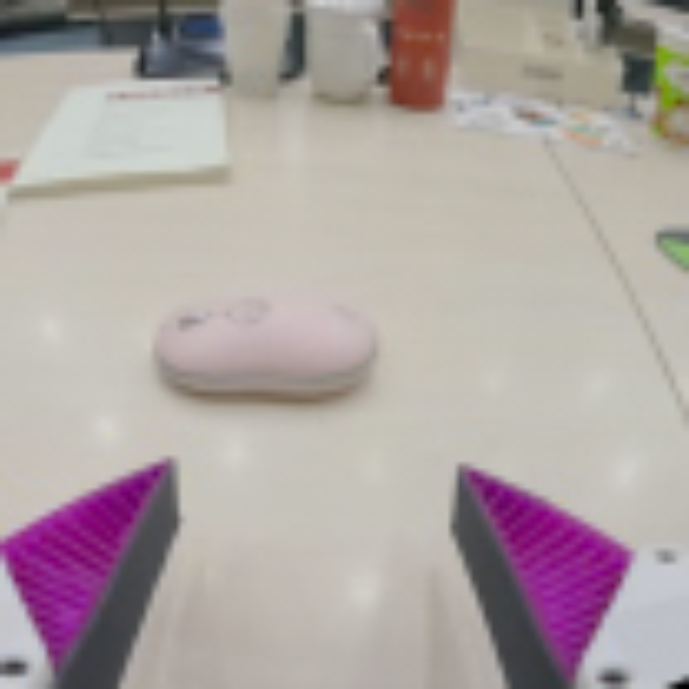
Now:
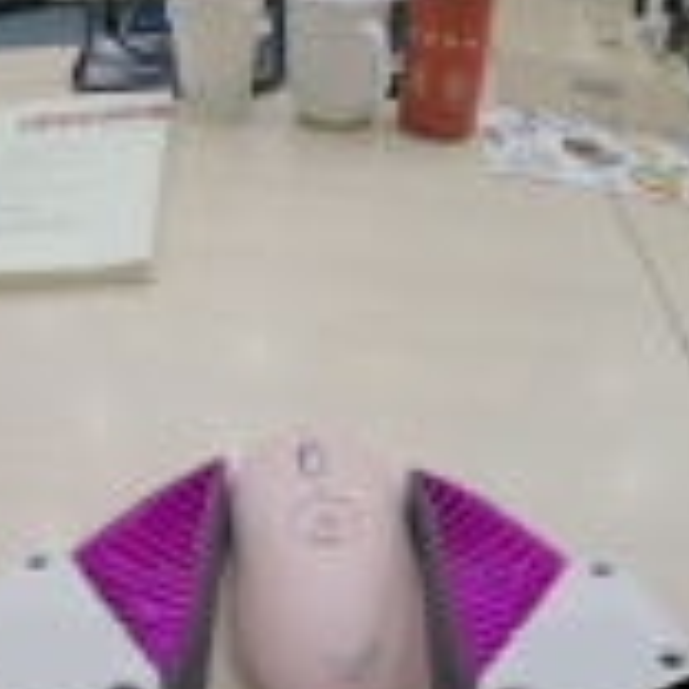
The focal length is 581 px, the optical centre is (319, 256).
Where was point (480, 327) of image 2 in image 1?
[444, 204]
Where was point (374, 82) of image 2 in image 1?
[370, 67]
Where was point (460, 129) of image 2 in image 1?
[433, 101]
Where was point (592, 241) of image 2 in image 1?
[526, 166]
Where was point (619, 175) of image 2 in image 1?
[554, 131]
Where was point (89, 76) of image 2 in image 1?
[150, 67]
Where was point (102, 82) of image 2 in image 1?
[161, 72]
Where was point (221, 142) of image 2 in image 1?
[261, 110]
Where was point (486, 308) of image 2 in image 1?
[449, 195]
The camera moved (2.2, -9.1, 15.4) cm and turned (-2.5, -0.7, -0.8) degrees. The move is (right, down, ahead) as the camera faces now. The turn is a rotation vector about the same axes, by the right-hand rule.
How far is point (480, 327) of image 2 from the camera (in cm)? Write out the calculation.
Match in image 1: (444, 204)
Lens distortion: small
Without the rotation = (444, 204) rotated by (2.5, 0.7, 0.8) degrees = (453, 180)
Parallax in y = 180 − 327 = -147 px
Pixels from centre = 180 − 256 = -76 px
Depth = (focal length × move down − pixels from centre × move ahead) / parallax = (581 × (-9.1) − (-76) × 15.4) / (-147) = (-5287.1 − (-1170.4)) / (-147) = -4116.7 / (-147) = 28.0 cm
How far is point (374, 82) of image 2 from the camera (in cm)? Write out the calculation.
Match in image 1: (370, 67)
Lens distortion: too large to triangulate
Depth ≈ 40.7 cm
